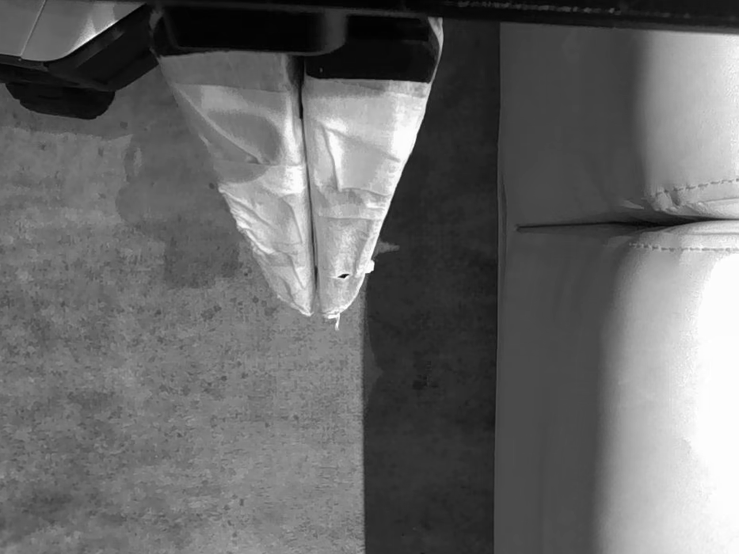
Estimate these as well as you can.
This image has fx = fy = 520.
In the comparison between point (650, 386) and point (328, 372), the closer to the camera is point (650, 386).
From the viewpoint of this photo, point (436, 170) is 0.601 m away.
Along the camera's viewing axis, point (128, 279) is 0.616 m out.
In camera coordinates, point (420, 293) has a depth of 0.615 m.
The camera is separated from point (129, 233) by 0.611 m.
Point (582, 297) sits 0.245 m from the camera.
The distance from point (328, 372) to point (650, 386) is 0.455 m.
